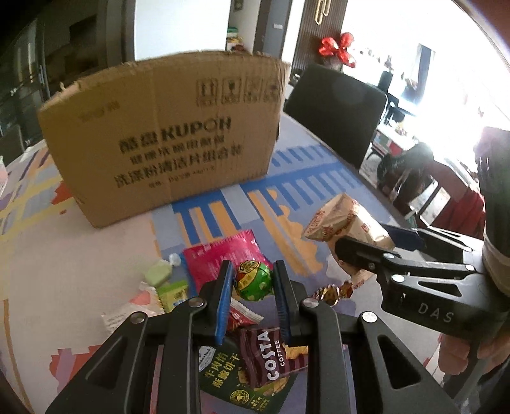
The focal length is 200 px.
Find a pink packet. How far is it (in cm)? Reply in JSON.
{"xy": [204, 259], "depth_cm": 15.4}
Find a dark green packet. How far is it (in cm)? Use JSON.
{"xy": [223, 378], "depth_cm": 9.7}
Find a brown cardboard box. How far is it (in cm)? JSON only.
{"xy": [139, 137], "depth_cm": 13.1}
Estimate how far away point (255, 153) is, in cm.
21.2
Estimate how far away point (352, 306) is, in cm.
16.0
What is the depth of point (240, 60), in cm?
12.0
